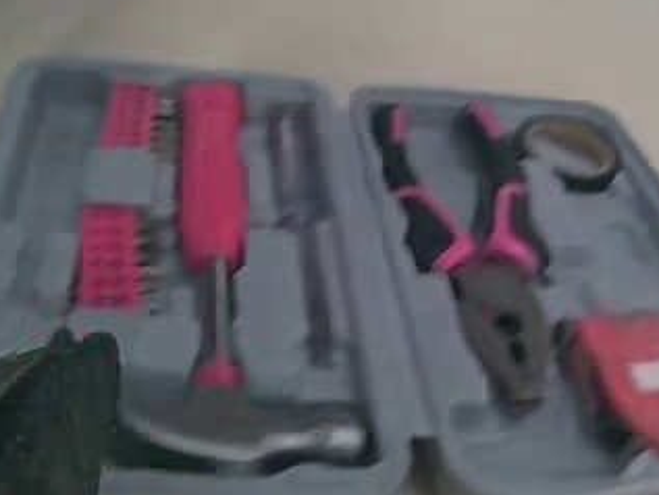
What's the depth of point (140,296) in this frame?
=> about 23.4 cm
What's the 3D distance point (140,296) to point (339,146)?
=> about 10.3 cm
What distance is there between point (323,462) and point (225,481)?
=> about 2.7 cm
